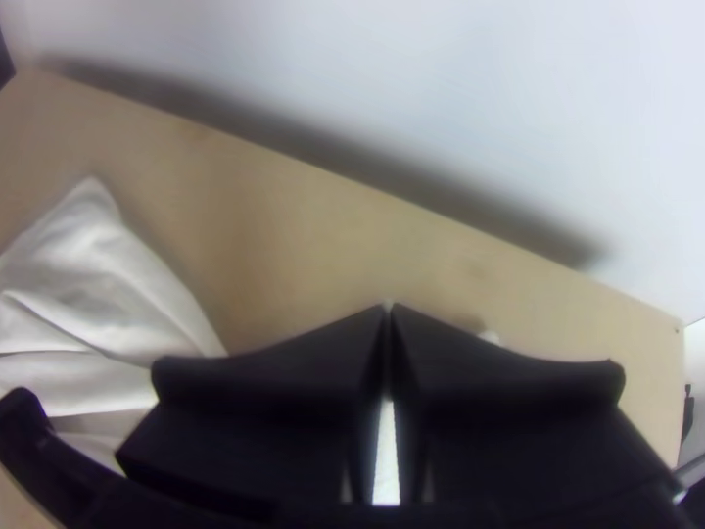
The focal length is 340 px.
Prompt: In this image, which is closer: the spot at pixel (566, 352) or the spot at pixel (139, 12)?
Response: the spot at pixel (566, 352)

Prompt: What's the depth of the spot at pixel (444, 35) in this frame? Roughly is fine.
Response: 9 inches

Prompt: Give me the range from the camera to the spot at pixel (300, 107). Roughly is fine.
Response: 15 inches

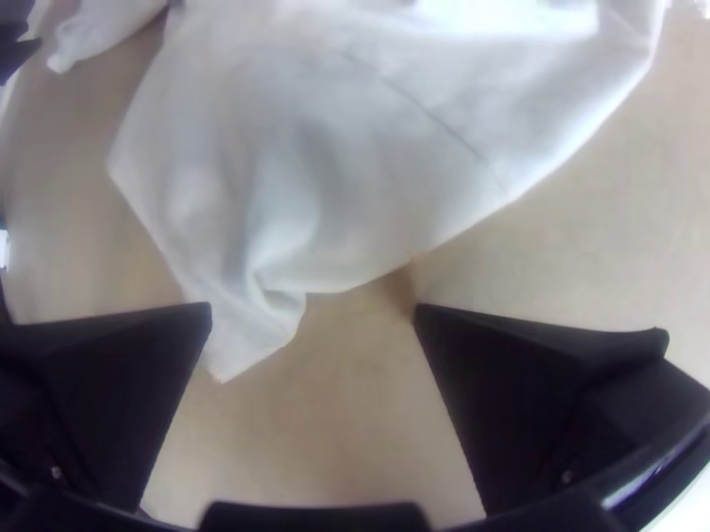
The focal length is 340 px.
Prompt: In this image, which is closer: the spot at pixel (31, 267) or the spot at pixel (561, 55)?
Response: the spot at pixel (561, 55)

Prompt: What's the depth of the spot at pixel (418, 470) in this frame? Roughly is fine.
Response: 5 inches

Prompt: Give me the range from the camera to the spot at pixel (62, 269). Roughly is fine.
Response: 8 inches

